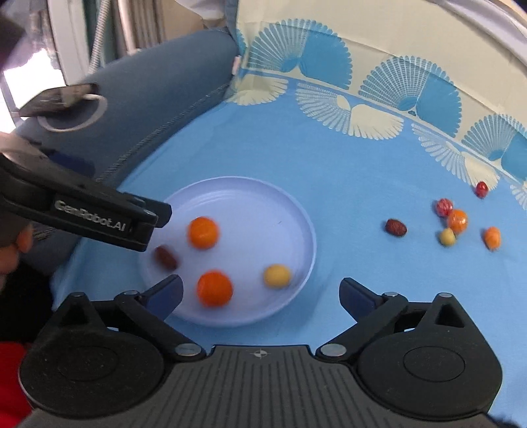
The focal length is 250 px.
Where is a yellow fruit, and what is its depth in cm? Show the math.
Pixel: (277, 276)
Opposite edges: (263, 276), (291, 276)
Apparent size = 291 - 263 = 28 px
Real size ~ 2.9 cm
Distance from the camera = focal length * real size / apparent size = 250 * 2.9 / 28 = 25.9 cm
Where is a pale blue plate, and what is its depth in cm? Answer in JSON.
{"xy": [250, 197], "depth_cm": 32.8}
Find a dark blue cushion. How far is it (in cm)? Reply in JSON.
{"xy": [158, 98], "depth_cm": 35.7}
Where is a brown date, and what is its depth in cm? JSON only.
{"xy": [166, 257], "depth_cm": 26.4}
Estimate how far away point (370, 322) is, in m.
0.070
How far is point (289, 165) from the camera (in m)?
0.391
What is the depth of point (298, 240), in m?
0.287
